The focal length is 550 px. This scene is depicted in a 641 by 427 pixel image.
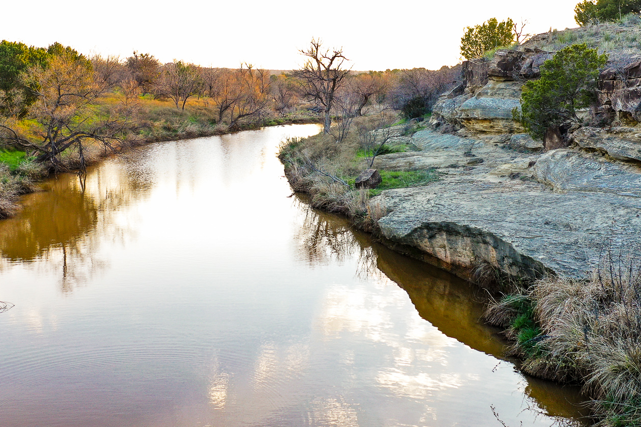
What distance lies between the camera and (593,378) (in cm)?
715

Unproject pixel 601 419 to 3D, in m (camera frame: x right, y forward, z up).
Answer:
(3.40, 7.07, -2.50)

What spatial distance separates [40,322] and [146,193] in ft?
40.9

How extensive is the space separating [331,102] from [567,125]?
779 inches

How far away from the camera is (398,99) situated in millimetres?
42844

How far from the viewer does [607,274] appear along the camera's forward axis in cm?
843

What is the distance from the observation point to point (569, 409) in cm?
765

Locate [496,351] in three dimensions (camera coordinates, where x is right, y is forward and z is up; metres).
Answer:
(2.87, 9.37, -2.26)

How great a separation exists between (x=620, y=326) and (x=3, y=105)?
29.1m

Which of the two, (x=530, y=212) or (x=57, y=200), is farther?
(x=57, y=200)

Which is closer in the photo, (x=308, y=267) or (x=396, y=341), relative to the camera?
(x=396, y=341)

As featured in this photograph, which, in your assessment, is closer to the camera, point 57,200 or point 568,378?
point 568,378

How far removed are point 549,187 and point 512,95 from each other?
34.2 feet

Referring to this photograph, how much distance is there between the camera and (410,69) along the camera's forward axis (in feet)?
230

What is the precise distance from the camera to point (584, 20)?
3183 centimetres

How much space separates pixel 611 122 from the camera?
1340cm

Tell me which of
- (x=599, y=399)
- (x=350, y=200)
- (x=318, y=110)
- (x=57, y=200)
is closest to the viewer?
(x=599, y=399)

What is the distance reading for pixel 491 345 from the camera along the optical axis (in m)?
9.57

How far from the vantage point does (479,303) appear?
11.1m

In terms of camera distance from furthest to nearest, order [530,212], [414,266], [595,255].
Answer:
[414,266] → [530,212] → [595,255]

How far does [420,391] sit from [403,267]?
5610mm

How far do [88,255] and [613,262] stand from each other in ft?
39.7

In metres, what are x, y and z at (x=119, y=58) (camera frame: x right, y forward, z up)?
(-24.14, 62.99, 18.60)
